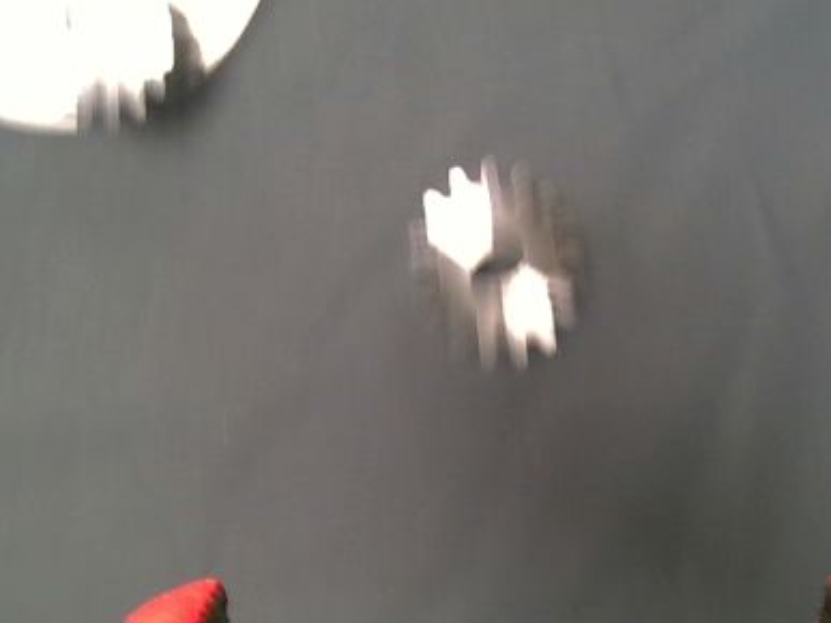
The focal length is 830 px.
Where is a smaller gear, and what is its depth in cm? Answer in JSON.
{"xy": [492, 250], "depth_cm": 25.3}
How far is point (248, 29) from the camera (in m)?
0.246
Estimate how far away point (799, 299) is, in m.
0.277
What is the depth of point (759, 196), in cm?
26.5
